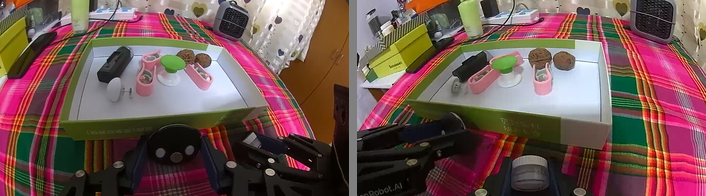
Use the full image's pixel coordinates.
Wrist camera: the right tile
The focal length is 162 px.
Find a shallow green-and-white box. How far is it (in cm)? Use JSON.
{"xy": [581, 134], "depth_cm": 11.8}
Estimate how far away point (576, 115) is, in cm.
15.5
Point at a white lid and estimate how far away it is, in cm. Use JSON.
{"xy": [529, 161], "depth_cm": 10.8}
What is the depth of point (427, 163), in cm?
8.6
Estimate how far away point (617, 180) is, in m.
0.11
